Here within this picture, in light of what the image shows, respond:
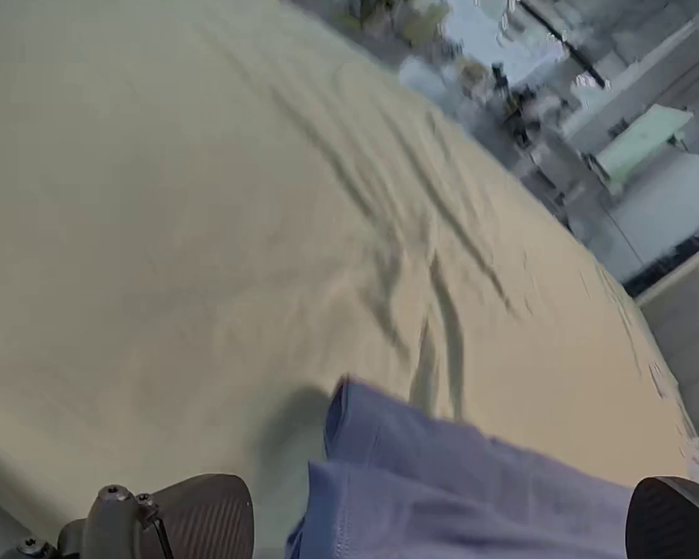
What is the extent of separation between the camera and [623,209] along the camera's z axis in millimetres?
2997

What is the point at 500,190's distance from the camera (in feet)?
2.252

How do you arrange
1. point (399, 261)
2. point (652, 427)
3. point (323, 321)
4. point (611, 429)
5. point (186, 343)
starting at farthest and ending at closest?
1. point (652, 427)
2. point (611, 429)
3. point (399, 261)
4. point (323, 321)
5. point (186, 343)

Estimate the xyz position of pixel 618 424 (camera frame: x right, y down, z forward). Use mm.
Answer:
(361, 202, 367)

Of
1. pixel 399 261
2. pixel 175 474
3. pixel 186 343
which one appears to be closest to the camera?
pixel 175 474

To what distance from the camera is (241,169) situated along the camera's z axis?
25.9cm

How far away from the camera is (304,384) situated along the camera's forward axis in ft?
0.594

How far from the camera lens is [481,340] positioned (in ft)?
0.966

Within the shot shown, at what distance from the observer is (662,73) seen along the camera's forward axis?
3.665 meters

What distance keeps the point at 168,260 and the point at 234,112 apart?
18.6cm

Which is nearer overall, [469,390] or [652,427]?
[469,390]

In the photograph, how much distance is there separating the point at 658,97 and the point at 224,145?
6.892m

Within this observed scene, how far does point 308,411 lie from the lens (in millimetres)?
173

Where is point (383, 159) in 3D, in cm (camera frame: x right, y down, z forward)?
(3.6, -14.4, 41.5)

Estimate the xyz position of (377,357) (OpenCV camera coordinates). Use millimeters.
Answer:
(16, 48, 218)

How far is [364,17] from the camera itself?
481.1cm

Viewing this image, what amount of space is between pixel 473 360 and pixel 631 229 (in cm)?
356.4

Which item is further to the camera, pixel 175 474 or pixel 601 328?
pixel 601 328

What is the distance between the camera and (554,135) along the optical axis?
8.797 ft

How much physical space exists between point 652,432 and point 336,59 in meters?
0.917

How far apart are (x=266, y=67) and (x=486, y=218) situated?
14.73 inches

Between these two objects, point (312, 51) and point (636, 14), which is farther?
point (636, 14)

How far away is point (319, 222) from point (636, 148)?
177.05 inches
